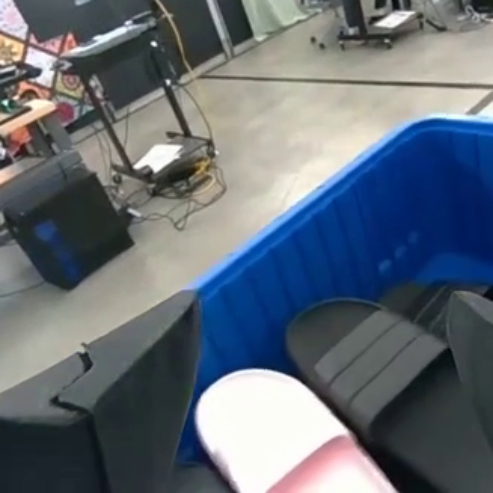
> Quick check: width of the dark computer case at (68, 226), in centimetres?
50.2
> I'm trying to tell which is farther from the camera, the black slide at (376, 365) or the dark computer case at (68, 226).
dark computer case
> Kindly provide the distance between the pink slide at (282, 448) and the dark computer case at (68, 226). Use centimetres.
246.3
